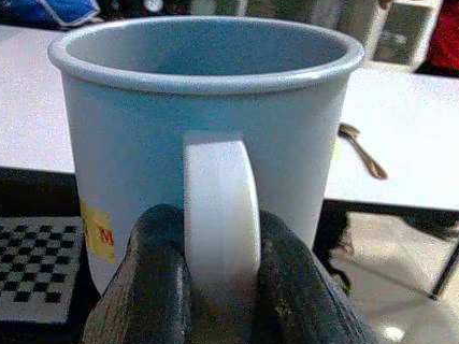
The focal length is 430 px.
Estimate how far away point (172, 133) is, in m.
0.094
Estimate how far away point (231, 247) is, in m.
0.071
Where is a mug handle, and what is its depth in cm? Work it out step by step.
Position in the image: (220, 197)
Edge pixels: (185, 252), (259, 250)
Apparent size = √((259 − 185)² + (252 − 250)²) = 74 px
Real size ≈ 1.2 cm
Distance = focal length × real size ÷ apparent size = 430 × 1.2 ÷ 74 = 7.0 cm
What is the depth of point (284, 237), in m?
0.079
